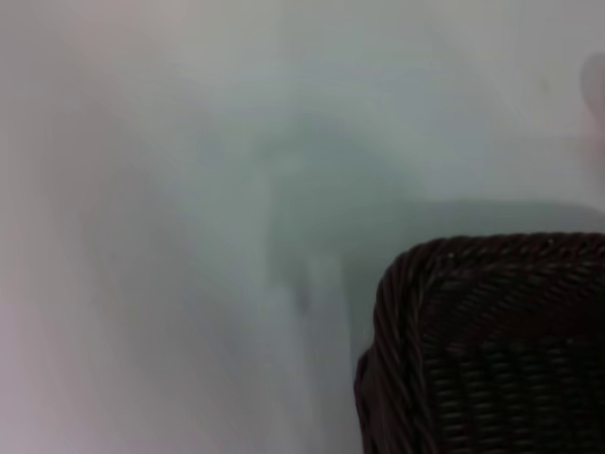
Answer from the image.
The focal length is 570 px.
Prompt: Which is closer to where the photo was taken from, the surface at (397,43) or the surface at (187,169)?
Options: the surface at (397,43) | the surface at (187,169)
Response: the surface at (187,169)

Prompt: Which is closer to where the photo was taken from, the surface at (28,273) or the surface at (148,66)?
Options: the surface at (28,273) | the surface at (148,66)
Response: the surface at (28,273)

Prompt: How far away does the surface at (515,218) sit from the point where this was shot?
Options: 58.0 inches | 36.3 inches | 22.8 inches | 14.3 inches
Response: 14.3 inches

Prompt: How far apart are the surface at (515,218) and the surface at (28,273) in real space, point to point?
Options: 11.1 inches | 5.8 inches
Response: 11.1 inches

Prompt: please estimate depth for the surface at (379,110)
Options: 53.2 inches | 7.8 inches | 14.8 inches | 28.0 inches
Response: 14.8 inches

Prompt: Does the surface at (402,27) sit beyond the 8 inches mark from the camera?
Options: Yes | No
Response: Yes

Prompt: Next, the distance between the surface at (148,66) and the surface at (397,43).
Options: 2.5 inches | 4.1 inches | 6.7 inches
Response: 6.7 inches

